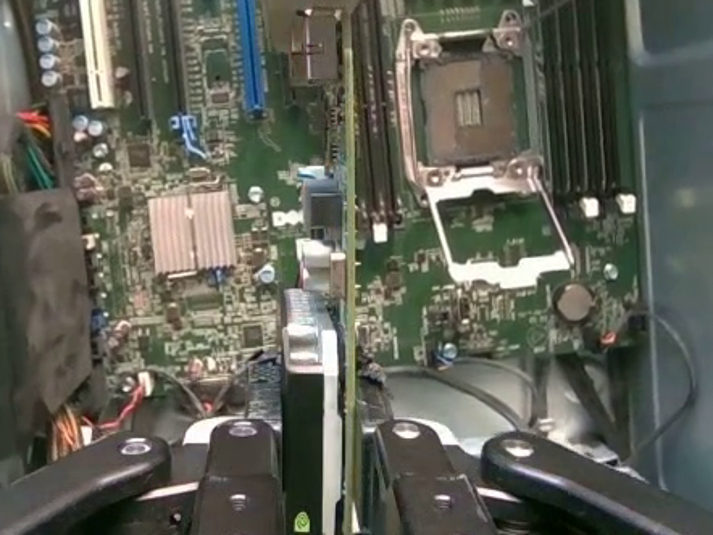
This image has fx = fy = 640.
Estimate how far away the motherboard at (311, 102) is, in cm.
35.0
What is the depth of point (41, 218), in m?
0.278
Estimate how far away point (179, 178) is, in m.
0.350
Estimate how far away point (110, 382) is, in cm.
35.7
